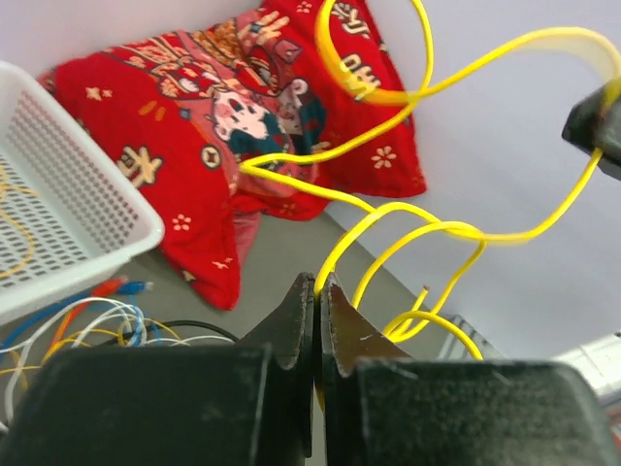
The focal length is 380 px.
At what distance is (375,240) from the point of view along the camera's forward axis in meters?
0.82

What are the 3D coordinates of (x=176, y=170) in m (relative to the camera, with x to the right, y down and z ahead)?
(-0.190, -0.086, 0.514)

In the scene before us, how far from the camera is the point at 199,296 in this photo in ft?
1.70

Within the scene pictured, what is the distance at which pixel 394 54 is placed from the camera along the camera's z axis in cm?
70.9

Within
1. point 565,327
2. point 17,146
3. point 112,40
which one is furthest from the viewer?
point 565,327

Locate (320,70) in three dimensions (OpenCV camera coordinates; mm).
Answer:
(9, -274, 635)

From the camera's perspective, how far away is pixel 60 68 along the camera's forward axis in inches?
21.90

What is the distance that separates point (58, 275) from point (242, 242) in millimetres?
300

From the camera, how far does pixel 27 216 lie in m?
0.47

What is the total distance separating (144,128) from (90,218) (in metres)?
0.14

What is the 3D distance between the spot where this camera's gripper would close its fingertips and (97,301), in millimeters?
395

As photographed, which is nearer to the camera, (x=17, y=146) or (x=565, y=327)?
(x=17, y=146)

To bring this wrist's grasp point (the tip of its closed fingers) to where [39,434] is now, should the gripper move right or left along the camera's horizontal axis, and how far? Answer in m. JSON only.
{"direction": "left", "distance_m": 0.023}

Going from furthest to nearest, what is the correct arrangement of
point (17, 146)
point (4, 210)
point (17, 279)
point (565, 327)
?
point (565, 327) → point (17, 146) → point (4, 210) → point (17, 279)

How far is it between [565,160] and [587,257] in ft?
0.57

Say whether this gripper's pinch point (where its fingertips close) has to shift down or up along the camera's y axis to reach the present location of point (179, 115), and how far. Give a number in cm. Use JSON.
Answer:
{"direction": "up", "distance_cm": 18.7}

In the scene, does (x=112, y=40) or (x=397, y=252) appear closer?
(x=112, y=40)

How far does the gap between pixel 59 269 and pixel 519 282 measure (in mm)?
745

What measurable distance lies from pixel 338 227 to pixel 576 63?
48.9 centimetres

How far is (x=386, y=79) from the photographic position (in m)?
0.67

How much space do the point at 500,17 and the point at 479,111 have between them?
0.473 feet

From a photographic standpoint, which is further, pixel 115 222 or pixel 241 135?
pixel 241 135

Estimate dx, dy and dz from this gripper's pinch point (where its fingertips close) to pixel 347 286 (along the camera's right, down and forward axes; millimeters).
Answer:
(58, 78, 545)

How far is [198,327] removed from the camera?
19.17 inches

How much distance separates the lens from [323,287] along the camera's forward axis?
0.12 meters

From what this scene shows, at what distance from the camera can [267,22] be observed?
2.165 ft

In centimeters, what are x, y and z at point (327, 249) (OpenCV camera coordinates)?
(2.3, 3.0, 73.7)
